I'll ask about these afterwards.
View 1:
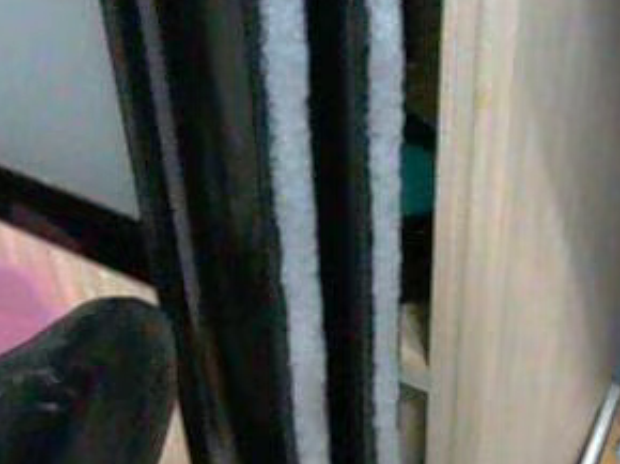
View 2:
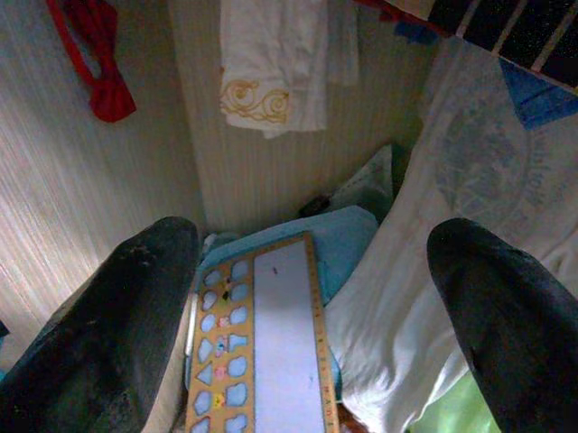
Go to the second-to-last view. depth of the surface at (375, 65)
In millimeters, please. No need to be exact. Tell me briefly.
Approximately 163 millimeters.
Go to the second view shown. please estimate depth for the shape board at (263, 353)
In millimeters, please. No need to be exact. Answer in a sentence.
I'd say 494 millimeters.
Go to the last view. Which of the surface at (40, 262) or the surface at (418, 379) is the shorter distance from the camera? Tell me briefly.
The surface at (40, 262), it seems.
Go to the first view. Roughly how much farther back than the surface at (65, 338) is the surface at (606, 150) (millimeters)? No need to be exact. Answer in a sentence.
The surface at (606, 150) is 332 millimeters farther back.
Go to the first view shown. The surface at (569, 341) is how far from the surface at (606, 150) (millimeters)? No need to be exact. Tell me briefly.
About 114 millimeters.
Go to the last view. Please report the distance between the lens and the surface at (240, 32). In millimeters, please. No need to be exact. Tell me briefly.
301 millimeters, roughly.
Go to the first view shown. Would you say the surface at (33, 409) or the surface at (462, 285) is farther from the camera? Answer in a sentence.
That would be the surface at (462, 285).
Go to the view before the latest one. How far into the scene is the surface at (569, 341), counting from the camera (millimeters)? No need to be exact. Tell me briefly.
Roughly 469 millimeters from the viewpoint.
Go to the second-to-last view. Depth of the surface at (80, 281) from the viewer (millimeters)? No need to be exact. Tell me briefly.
236 millimeters, roughly.
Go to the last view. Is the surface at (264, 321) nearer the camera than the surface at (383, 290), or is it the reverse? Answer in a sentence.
The surface at (383, 290) sits closer.
